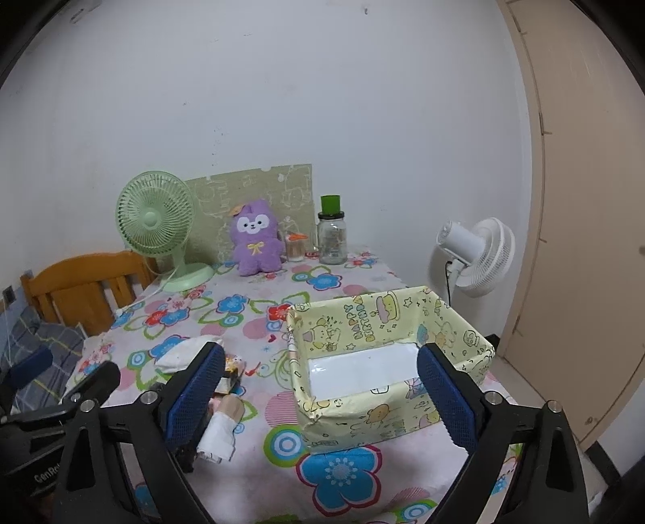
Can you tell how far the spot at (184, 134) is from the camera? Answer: approx. 0.60 m
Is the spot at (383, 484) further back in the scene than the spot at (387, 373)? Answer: no
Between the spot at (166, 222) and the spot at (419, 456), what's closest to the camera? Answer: the spot at (419, 456)
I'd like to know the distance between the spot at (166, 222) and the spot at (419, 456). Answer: approx. 0.64 m
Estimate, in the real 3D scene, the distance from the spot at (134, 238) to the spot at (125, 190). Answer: approx. 0.12 m
